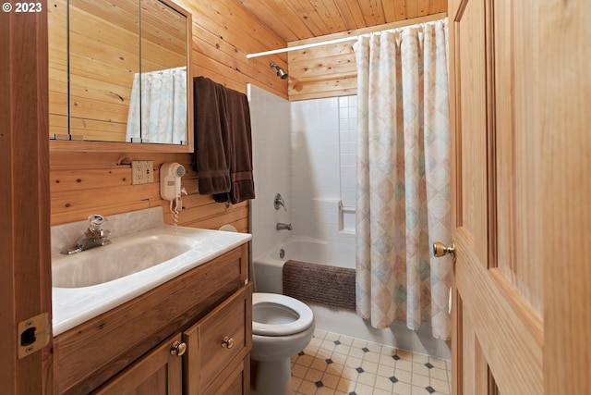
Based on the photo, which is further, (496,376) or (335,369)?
(335,369)

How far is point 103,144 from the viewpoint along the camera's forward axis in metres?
1.07

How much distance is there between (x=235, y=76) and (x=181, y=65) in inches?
25.2

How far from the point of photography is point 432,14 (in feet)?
7.63

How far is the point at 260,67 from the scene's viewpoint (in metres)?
2.35

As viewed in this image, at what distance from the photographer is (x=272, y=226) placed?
2512 millimetres

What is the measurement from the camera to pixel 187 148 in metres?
1.46

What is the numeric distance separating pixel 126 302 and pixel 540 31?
90cm

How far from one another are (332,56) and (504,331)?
8.64 ft

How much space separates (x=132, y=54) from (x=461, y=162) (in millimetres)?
1305

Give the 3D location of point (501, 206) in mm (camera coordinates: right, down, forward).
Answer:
(349, 16, 500)

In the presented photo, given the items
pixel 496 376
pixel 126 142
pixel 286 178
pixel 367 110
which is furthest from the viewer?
pixel 286 178

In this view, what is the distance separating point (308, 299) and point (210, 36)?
1.81 m

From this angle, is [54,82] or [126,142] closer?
[54,82]

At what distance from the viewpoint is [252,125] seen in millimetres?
2207

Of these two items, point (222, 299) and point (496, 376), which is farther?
point (222, 299)

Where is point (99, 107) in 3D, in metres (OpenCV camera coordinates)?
(-0.72, -0.33, 1.09)

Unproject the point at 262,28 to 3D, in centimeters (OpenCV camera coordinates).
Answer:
(-26, -136, 238)

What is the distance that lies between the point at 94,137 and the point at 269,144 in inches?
60.2

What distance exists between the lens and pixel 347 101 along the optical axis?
265 centimetres

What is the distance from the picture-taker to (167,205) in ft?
4.93

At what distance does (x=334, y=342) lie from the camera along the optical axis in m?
2.03

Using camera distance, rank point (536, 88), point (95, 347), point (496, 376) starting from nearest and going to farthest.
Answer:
point (536, 88)
point (496, 376)
point (95, 347)
